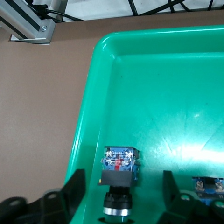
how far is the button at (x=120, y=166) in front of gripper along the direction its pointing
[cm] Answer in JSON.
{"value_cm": 2.1}

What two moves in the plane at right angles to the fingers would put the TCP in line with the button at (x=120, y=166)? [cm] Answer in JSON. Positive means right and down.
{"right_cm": -0.6, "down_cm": -0.3}

